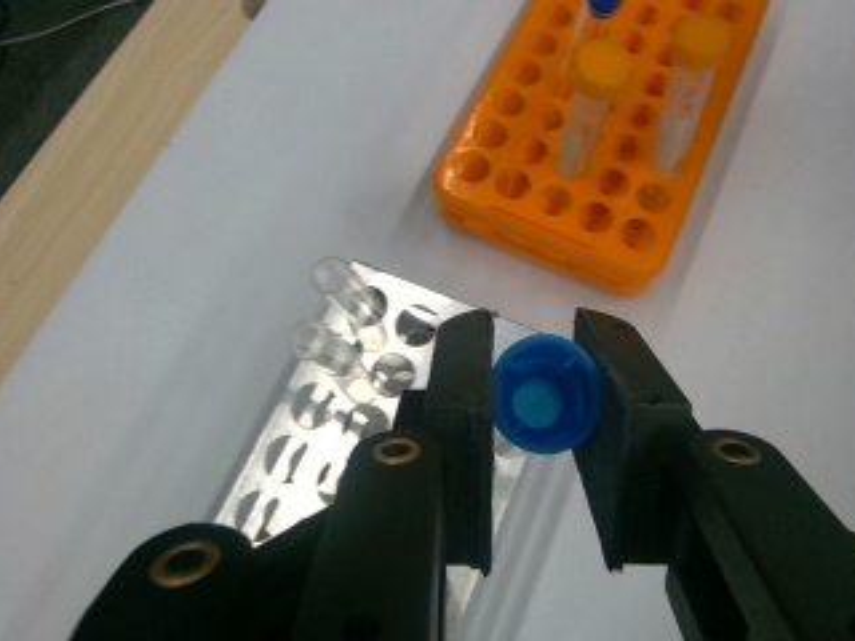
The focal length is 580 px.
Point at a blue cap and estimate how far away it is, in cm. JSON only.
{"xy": [546, 380], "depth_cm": 8.7}
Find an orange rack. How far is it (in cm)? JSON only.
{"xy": [594, 223], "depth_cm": 29.5}
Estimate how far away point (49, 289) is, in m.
0.36
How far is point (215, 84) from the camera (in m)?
0.38
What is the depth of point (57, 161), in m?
0.39
